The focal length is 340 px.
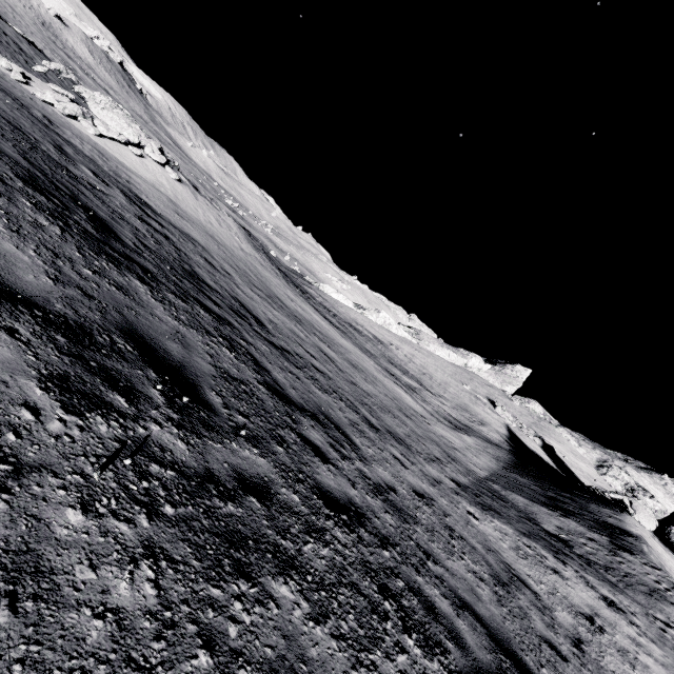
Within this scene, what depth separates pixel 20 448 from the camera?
1.68 m

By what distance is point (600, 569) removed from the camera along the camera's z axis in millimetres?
11812

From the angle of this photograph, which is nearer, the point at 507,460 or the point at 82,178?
the point at 82,178

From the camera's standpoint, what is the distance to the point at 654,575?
12.9 metres

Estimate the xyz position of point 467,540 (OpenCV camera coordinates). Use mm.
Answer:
(2791, 4372, 7230)

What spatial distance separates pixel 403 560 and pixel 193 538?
319cm

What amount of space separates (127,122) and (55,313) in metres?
17.3

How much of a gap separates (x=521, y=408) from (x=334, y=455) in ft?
146

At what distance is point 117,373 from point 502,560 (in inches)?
365

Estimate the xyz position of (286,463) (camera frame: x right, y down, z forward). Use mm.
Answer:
(-567, 1439, 3820)

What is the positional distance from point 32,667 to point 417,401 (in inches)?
765

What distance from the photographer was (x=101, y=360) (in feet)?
8.87

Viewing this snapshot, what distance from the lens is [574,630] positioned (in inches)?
299

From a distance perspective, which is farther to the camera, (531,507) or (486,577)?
(531,507)

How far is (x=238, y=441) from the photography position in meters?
3.37

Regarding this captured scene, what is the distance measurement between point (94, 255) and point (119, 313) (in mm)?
1248

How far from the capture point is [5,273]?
263cm

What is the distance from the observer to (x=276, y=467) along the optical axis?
3.57 metres

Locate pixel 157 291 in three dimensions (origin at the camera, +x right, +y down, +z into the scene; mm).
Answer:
(-2627, -670, 4930)

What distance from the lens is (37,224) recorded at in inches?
145

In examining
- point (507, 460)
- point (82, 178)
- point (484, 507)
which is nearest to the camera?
point (82, 178)

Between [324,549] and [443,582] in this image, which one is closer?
[324,549]

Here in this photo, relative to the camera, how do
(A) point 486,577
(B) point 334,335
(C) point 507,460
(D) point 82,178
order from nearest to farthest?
(A) point 486,577, (D) point 82,178, (B) point 334,335, (C) point 507,460
